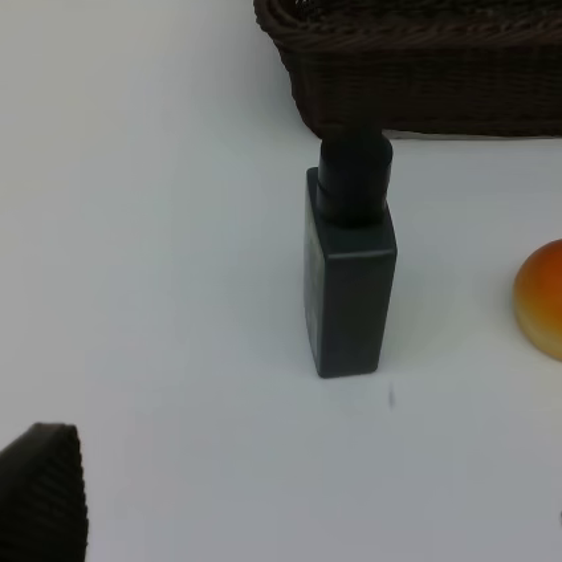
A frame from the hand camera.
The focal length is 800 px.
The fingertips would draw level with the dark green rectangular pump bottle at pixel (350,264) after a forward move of twenty-one centimetres.
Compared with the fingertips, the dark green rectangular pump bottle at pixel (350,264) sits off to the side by two centimetres right.
